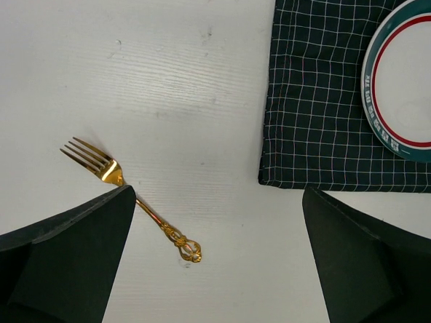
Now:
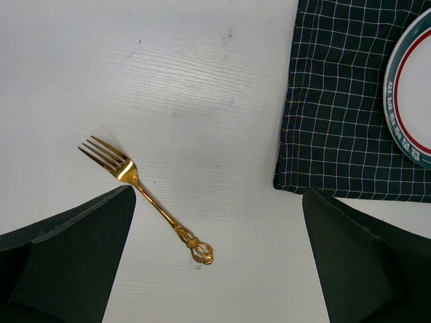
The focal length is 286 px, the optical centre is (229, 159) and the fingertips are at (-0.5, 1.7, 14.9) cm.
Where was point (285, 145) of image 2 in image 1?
[268, 141]
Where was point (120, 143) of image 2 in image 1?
[103, 144]
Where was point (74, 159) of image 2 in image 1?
[56, 162]
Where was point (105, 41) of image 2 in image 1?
[84, 43]
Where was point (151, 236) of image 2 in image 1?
[139, 236]
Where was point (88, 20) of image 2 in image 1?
[65, 22]
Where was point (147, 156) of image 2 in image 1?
[131, 156]
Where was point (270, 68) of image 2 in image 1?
[250, 65]
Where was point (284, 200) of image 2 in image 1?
[269, 195]
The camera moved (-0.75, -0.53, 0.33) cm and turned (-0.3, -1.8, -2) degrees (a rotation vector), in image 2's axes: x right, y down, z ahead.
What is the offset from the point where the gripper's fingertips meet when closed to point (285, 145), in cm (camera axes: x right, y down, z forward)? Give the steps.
Match in image 1: (268, 141)
Lens distortion: small
Without the rotation = (268, 141) rotated by (0.3, 1.8, 2) degrees = (278, 141)
Disparity in x = 278 - 285 = -7 px, too small to triangulate
Estimated depth ~ 32.4 cm
Right of the camera = (x - centre x) * depth / focal length = (285 - 229) * 32.4 / 286 = 6.3 cm
Down from the camera = (y - centre y) * depth / focal length = (145 - 159) * 32.4 / 286 = -1.6 cm
From the fingertips = (right, down, depth) - fingertips = (6.3, -1.6, 32.4) - (-0.5, 1.7, 14.9) = (6.8, -3.3, 17.5) cm
Would closing now pinch that exact spot? no
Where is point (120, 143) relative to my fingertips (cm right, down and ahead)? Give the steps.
Match in image 1: (103, 144)
Lens distortion: small
Without the rotation = (103, 144) rotated by (0.3, 1.8, 2) degrees = (114, 139)
Disparity in x = 114 - 120 = -6 px, too small to triangulate
Estimated depth ~ 31.4 cm
Right of the camera = (x - centre x) * depth / focal length = (120 - 229) * 31.4 / 286 = -12.0 cm
Down from the camera = (y - centre y) * depth / focal length = (143 - 159) * 31.4 / 286 = -1.8 cm
From the fingertips = (right, down, depth) - fingertips = (-12.0, -1.8, 31.4) - (-0.5, 1.7, 14.9) = (-11.5, -3.5, 16.5) cm
Would closing now pinch that exact spot? no
